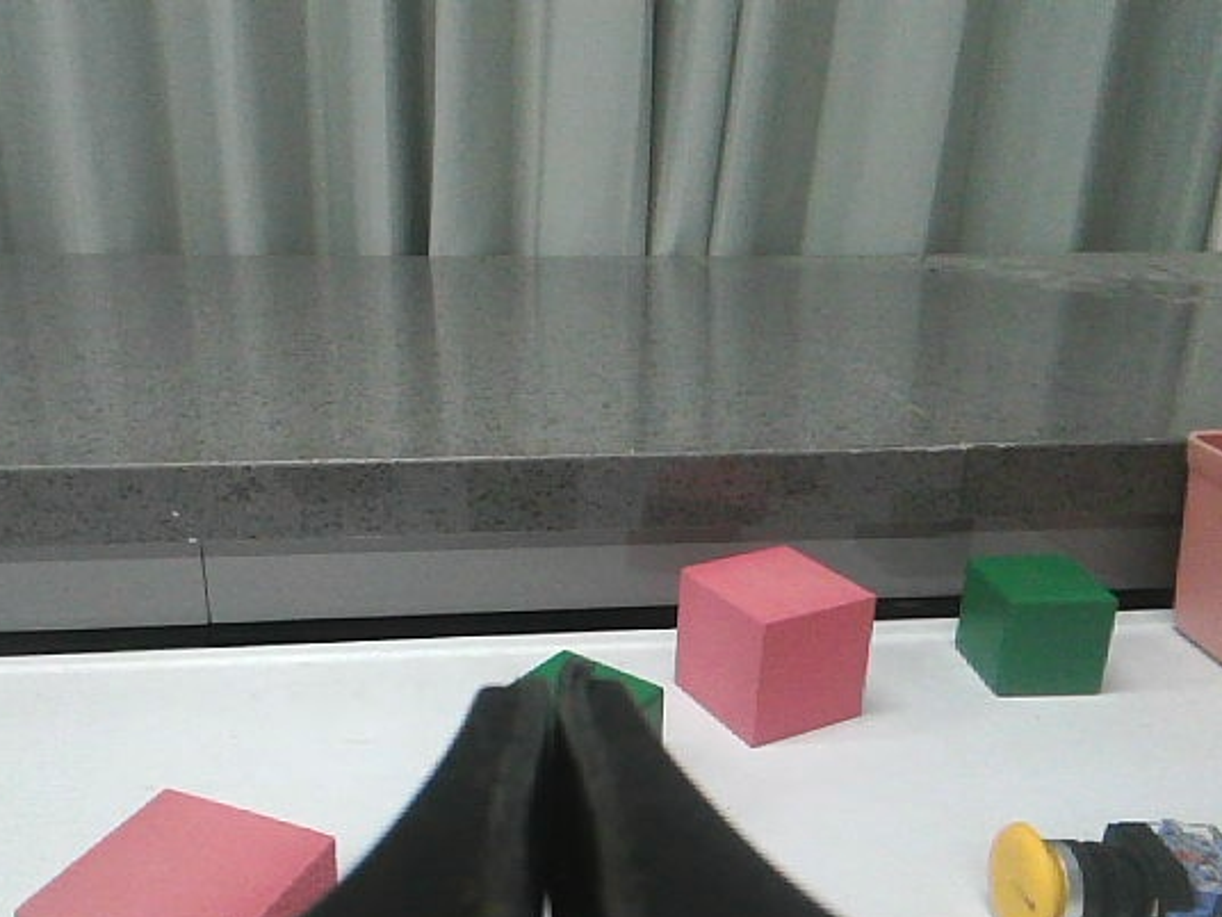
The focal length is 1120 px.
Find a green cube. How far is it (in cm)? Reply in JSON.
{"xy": [1036, 621], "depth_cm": 49.4}
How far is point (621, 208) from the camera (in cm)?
109.6
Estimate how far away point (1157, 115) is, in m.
1.169
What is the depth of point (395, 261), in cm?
104.9
